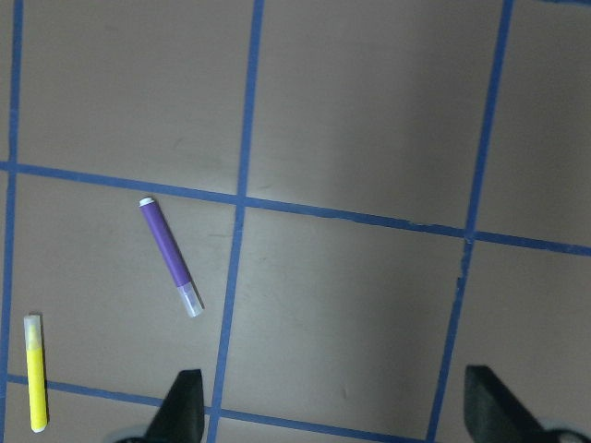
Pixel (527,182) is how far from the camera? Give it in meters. 0.409
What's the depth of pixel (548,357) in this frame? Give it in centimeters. 43.2
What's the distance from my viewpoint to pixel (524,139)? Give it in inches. 15.9
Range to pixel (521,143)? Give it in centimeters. 40.4
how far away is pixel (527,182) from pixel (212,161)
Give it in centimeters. 30.2
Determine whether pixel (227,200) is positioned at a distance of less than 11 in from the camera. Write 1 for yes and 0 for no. 0
